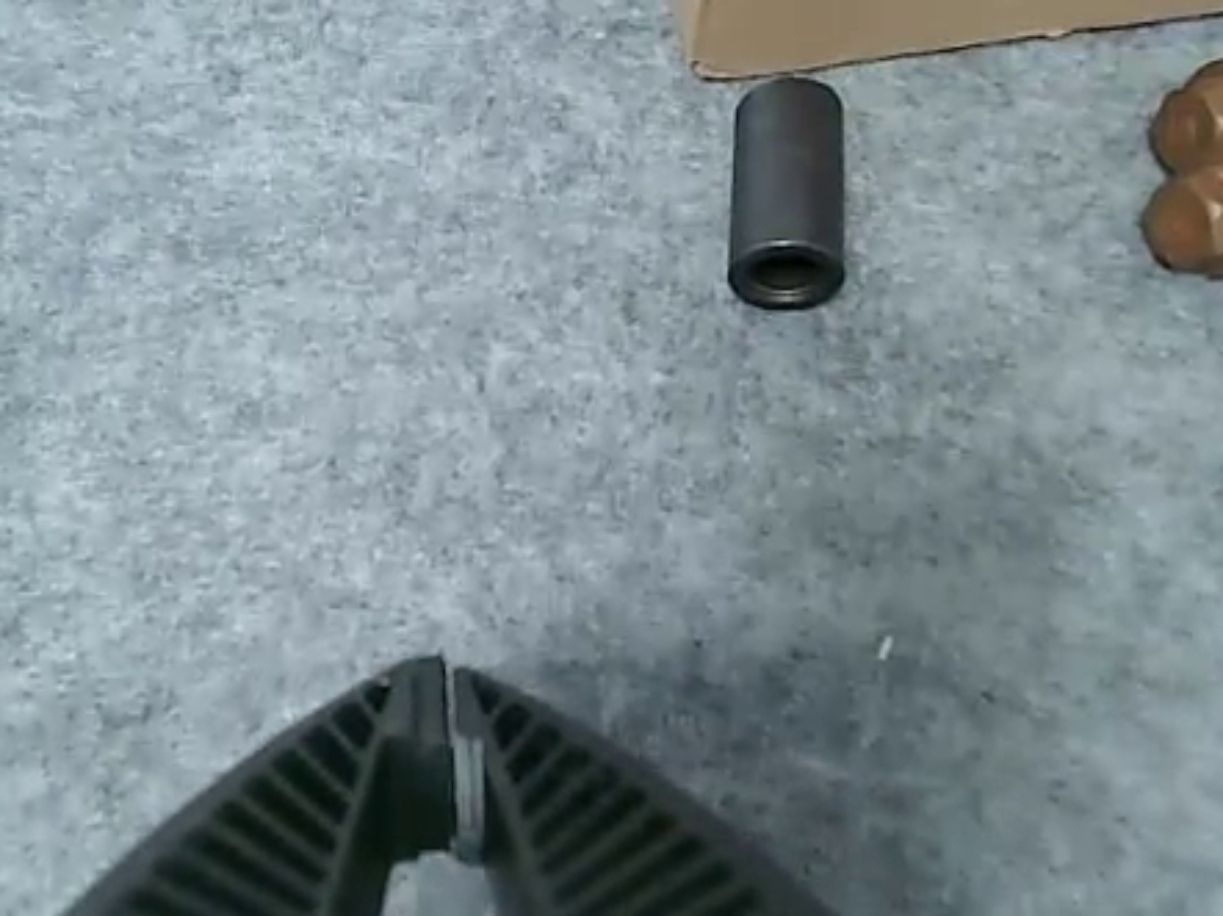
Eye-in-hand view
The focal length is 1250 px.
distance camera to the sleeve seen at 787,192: 19.7 centimeters
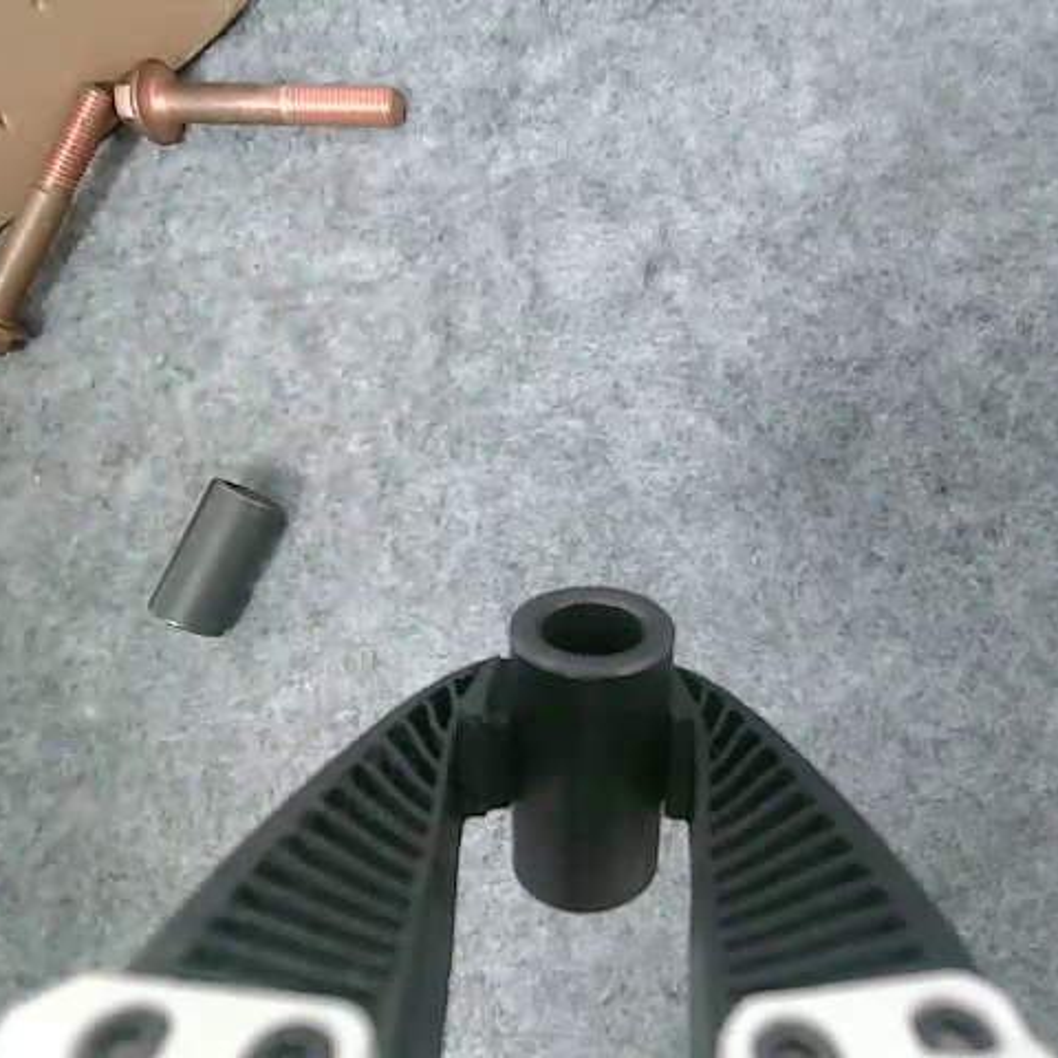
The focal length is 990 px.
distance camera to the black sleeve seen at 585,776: 11.9 centimeters
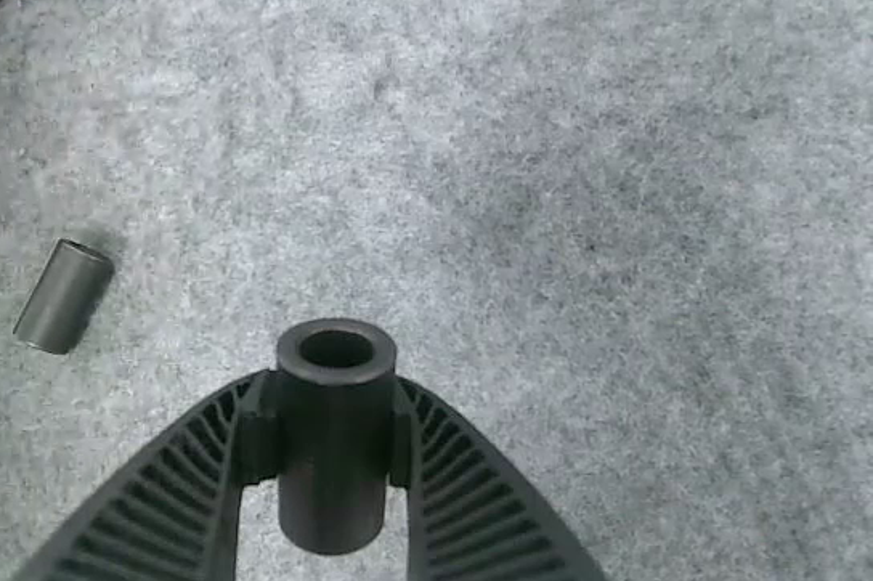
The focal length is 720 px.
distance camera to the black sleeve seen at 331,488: 12.3 centimeters
